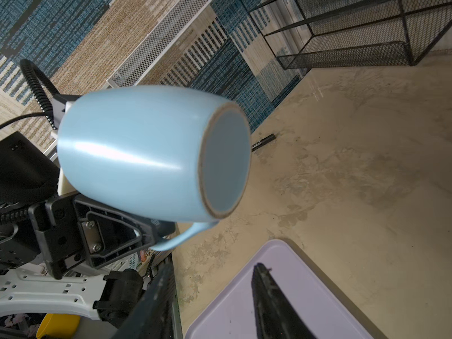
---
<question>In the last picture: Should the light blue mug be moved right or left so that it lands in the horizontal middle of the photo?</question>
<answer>Right.</answer>
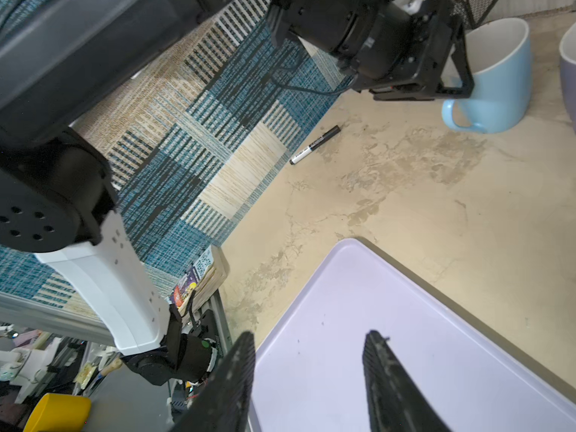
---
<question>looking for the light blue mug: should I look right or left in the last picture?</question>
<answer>Right.</answer>
